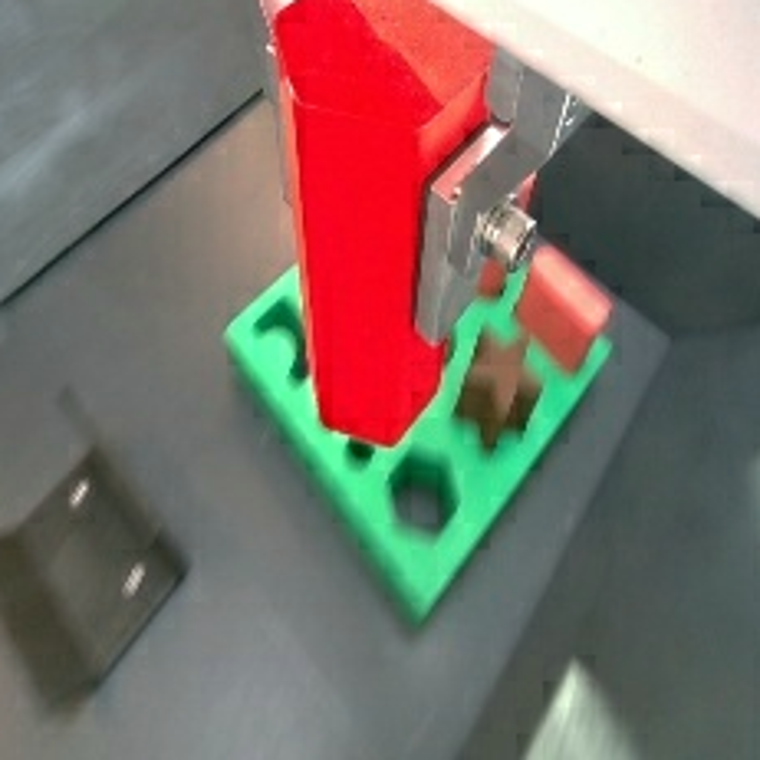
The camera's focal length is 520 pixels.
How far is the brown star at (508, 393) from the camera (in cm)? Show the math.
Real size ≈ 5.3 cm
Edges: (465, 378), (536, 403)
Size in pixels = sqrt((536 - 465)^2 + (403 - 378)^2) = 75 px
Depth = focal length * real size / size in pixels = 520 * 5.3 / 75 = 36.7 cm
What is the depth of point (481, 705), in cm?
35.8
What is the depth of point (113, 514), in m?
0.408
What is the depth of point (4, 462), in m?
0.435
